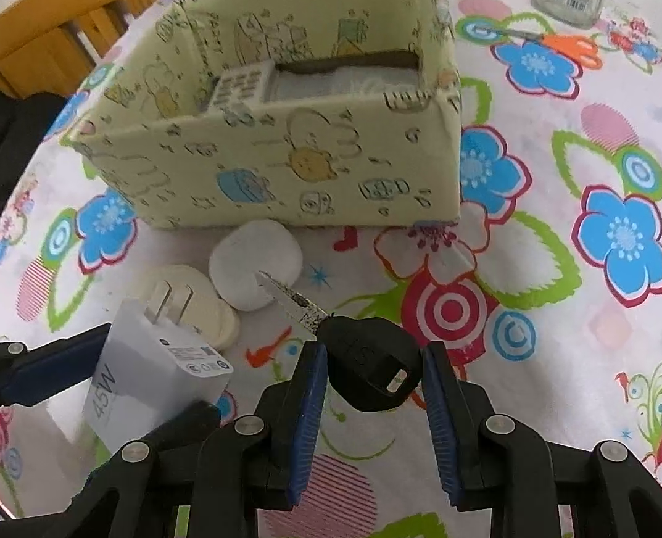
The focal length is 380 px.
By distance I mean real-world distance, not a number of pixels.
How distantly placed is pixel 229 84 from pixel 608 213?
286 mm

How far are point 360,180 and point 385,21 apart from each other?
0.482 feet

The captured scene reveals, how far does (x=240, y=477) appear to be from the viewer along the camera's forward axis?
0.065 m

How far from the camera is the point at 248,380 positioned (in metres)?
0.201

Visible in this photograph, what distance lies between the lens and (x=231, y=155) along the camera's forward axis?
0.162 meters

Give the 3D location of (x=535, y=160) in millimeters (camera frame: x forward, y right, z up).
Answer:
(221, 136, 73)

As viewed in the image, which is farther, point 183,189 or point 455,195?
point 183,189

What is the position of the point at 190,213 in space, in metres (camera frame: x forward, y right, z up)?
(0.222, -0.087, 0.033)

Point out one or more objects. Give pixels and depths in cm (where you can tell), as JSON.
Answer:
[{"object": "white oval case", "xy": [256, 263]}, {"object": "cartoon-print storage box", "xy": [284, 155], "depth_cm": 15.9}, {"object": "charger", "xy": [153, 366], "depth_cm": 11.4}]

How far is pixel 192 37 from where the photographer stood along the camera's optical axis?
242 mm

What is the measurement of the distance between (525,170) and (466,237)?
68mm

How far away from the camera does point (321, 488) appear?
0.562 feet

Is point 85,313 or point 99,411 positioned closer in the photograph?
point 99,411

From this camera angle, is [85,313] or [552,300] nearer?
[552,300]

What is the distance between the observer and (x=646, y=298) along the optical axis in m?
0.171

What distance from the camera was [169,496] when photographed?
0.067 meters

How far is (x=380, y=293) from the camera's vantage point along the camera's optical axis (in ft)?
0.675

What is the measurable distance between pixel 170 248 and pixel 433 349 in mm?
198
